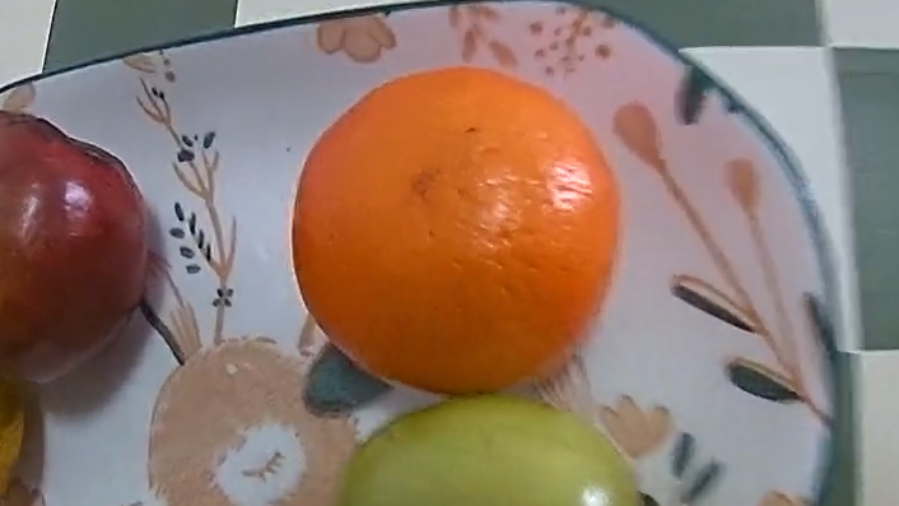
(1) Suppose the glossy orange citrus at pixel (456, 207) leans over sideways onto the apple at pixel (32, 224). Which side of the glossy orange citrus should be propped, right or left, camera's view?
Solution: left
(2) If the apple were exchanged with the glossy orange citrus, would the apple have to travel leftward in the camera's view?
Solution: no
